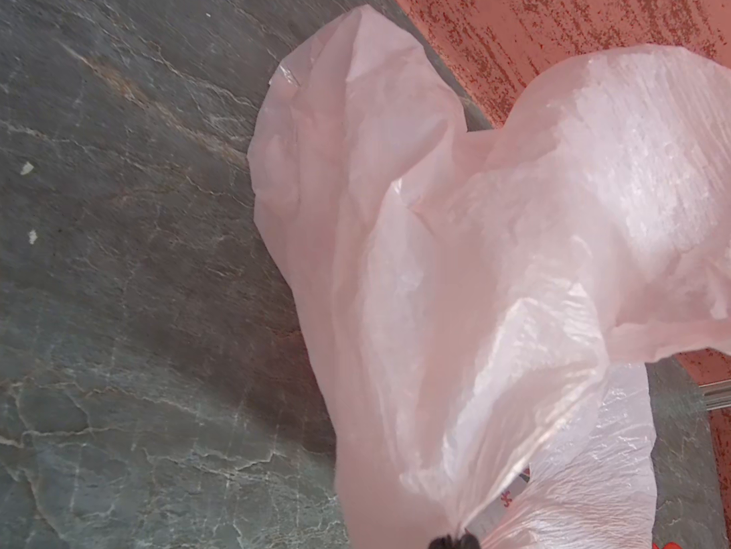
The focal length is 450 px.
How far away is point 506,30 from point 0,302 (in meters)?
0.475

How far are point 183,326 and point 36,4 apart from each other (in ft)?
0.517

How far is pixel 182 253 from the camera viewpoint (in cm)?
25.1

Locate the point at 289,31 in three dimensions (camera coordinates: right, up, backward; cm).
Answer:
(-5.1, 16.5, -36.1)

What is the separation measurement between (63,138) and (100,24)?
0.231ft

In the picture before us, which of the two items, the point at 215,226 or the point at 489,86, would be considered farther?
the point at 489,86

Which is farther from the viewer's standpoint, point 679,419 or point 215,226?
point 679,419

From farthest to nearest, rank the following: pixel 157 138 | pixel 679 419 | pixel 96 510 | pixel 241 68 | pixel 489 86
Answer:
pixel 679 419 > pixel 489 86 > pixel 241 68 > pixel 157 138 > pixel 96 510

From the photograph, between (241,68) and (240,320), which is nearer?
(240,320)

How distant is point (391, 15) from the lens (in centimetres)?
46.1

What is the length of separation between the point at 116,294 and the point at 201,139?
0.322 feet

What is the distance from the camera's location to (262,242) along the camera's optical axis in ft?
0.920

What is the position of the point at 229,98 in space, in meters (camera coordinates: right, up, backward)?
(-0.078, 0.099, -0.305)

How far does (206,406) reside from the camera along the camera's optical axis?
0.753 ft

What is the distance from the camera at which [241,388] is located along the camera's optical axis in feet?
0.794

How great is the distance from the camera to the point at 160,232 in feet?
0.815

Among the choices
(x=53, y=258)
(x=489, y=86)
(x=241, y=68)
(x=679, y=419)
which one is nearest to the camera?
(x=53, y=258)

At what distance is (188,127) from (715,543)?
2.562 feet

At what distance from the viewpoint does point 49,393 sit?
0.653 ft

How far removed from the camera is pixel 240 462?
0.748 feet

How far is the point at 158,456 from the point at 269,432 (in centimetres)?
5.0

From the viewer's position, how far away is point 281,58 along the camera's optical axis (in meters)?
0.344

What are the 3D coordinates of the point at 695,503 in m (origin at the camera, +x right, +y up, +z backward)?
(0.465, -0.302, -0.546)
